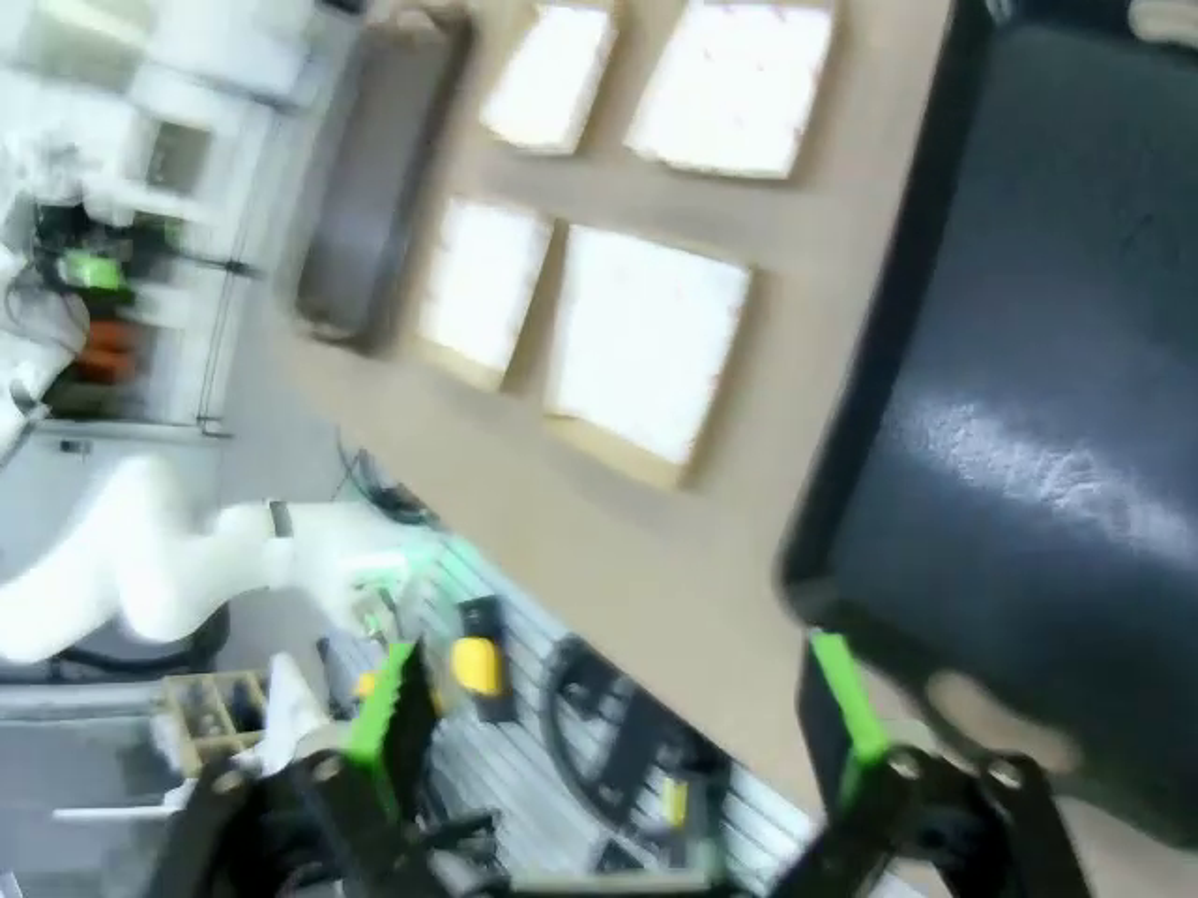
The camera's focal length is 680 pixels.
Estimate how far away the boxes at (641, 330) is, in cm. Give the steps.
True size ~ 15.0 cm
Endpoints: (606, 463), (664, 246)
Apparent size = sqrt((664 - 606)**2 + (463 - 246)**2) = 225 px
Distance = focal length * true size / apparent size = 680 * 15.0 / 225 = 45.3 cm
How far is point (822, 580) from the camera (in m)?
0.349
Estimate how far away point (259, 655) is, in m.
3.227
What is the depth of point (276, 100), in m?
3.232
